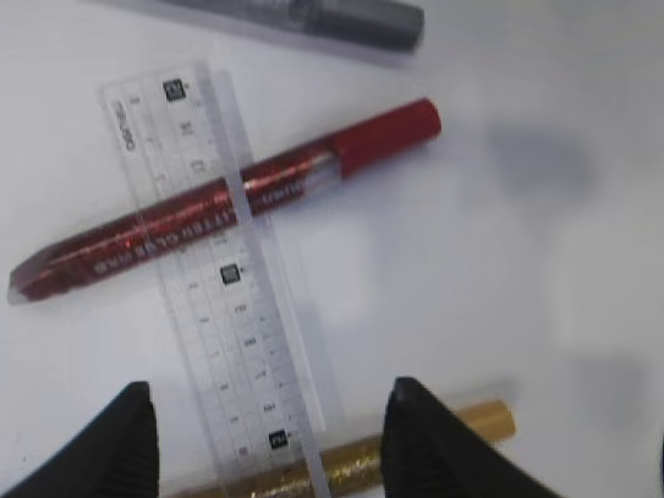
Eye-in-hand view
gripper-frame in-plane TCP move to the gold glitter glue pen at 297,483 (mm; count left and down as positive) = [-9, 64]
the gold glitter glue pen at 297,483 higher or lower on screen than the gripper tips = lower
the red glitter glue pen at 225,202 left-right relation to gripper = left
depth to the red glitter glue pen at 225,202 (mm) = 167
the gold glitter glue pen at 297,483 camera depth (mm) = 186
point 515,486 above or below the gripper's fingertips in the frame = below
